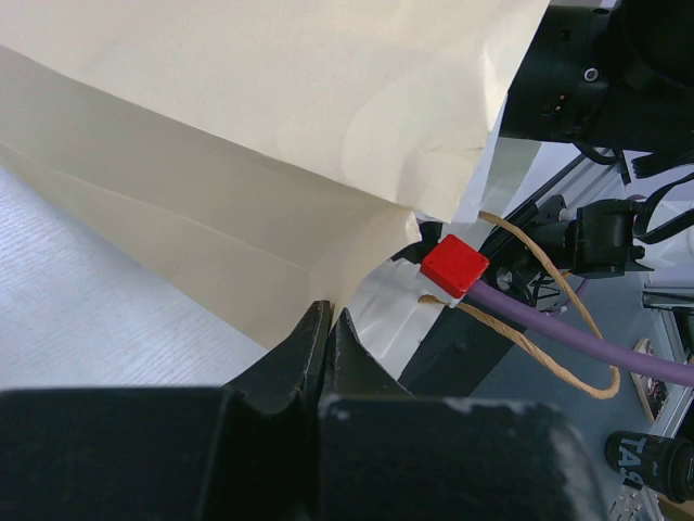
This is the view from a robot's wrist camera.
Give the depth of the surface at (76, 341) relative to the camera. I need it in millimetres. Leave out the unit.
292
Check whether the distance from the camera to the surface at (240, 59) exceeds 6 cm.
Yes.
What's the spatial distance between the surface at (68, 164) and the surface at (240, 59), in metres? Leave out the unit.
0.172
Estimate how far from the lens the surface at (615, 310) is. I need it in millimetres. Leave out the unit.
701
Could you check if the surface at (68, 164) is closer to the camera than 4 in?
No.
